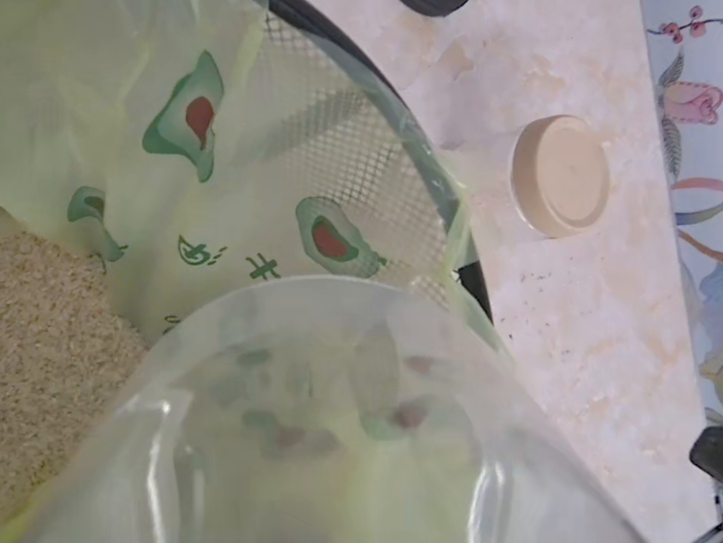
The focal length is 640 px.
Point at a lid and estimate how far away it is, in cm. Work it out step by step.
Position in the image: (562, 165)
Opposite edges: (551, 117), (568, 235)
Size in the image = sqrt((568 - 551)^2 + (235 - 117)^2) = 119 px
Actual size ≈ 7.9 cm
Depth = focal length * actual size / size in the image = 640 * 7.9 / 119 = 42.5 cm
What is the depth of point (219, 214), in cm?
25.6
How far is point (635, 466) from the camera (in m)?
0.653
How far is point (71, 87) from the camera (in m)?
0.192
